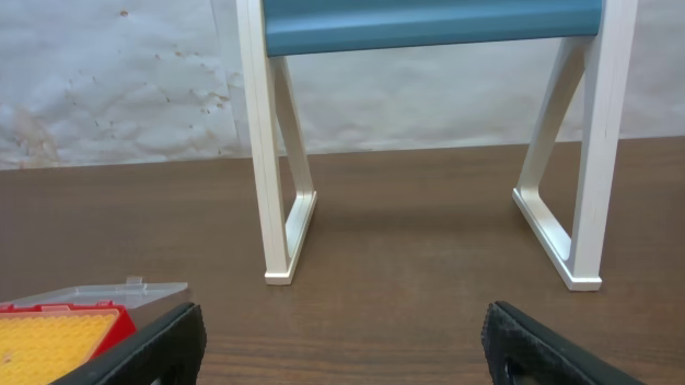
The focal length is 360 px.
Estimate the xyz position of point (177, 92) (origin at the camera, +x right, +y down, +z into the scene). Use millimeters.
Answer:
(-274, -167, 596)

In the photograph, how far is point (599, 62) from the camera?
0.881 ft

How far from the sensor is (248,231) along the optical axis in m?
0.44

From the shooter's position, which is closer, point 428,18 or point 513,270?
point 428,18

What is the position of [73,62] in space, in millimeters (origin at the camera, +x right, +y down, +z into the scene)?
(-441, -213, 586)

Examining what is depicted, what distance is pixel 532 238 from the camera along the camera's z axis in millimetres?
385

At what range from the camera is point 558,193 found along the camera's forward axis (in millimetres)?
458

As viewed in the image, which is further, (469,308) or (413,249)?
(413,249)

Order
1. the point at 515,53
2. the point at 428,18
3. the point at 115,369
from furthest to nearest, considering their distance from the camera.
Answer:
the point at 515,53 → the point at 428,18 → the point at 115,369

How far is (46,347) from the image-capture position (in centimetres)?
23.9

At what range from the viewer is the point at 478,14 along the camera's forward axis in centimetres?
25.9

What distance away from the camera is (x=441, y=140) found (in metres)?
0.60

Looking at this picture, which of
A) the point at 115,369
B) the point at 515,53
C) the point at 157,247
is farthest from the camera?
the point at 515,53

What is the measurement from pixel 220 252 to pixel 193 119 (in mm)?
305

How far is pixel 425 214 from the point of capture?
440 millimetres

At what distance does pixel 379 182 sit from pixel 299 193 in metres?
0.12

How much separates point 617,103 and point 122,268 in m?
0.50

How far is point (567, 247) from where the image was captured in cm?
34.5

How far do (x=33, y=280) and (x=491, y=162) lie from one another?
60.7cm

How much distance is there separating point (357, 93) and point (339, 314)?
14.76 inches

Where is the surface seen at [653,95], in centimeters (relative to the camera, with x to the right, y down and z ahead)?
(48.5, -15.1, 55.5)

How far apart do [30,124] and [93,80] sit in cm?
16.4

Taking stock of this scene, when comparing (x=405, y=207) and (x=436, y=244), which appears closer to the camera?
(x=436, y=244)
